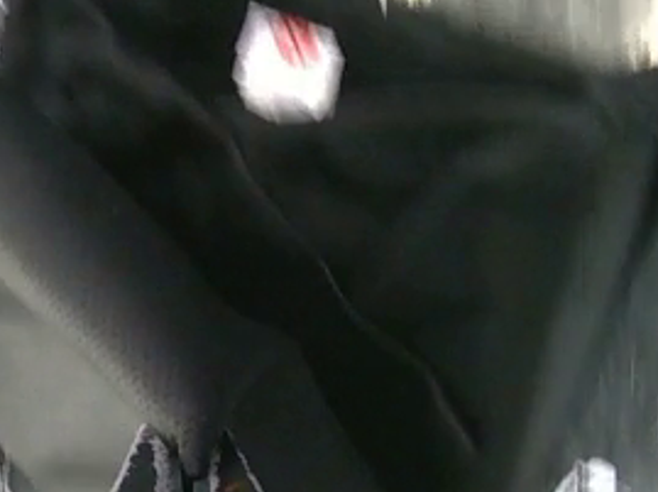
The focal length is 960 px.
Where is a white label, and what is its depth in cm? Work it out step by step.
Position in the image: (284, 55)
Endpoints: (273, 118), (303, 19)
Apparent size = √((303 − 273)² + (118 − 19)²) = 103 px
True size ≈ 2.7 cm
Depth = focal length × true size / apparent size = 960 × 2.7 / 103 = 25.2 cm
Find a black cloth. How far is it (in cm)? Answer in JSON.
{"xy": [443, 233], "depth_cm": 22.9}
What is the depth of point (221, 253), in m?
0.288
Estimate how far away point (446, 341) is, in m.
0.238
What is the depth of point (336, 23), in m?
0.236
